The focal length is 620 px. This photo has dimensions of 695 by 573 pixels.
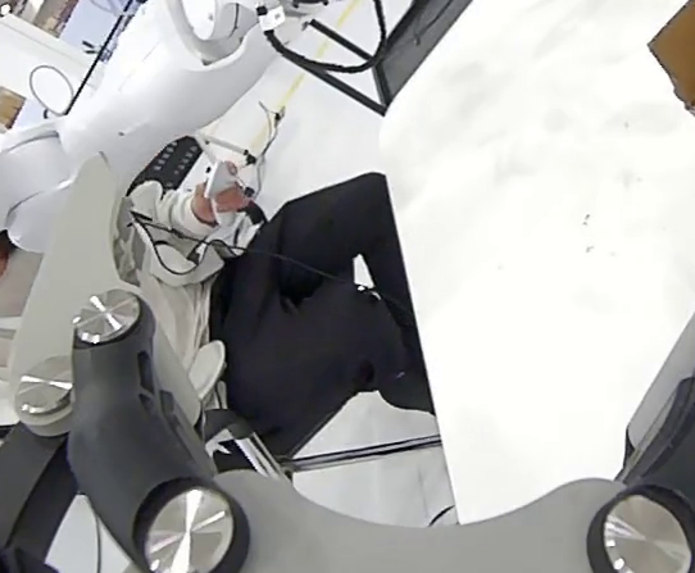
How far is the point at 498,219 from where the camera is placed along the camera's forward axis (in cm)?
45.6

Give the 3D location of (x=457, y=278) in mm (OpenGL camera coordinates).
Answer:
(76, 3, -476)

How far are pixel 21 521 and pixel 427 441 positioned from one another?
4.655 feet

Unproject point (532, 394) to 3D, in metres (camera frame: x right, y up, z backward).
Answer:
(0.103, -0.064, -0.370)

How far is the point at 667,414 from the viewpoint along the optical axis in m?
0.072

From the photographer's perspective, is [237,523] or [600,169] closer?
[237,523]

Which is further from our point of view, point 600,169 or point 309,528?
point 600,169

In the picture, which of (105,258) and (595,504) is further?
(105,258)

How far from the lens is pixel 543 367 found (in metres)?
0.369

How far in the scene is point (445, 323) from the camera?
472 millimetres

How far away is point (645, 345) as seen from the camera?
0.309 metres

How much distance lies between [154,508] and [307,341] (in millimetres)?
868

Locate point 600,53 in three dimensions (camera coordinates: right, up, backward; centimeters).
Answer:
(17.9, 16.4, -40.9)

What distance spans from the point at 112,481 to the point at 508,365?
34.1cm

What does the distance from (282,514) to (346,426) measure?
166.3 centimetres

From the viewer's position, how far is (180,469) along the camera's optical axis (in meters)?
0.078

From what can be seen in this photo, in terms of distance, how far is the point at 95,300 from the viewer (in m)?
0.099

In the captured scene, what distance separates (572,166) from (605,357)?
137mm

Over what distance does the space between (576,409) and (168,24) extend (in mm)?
422

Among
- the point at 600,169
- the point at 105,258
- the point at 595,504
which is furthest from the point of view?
the point at 600,169

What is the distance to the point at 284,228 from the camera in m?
1.052

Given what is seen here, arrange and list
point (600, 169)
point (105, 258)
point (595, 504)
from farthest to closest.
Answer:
point (600, 169) > point (105, 258) > point (595, 504)

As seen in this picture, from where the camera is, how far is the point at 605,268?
1.140 feet
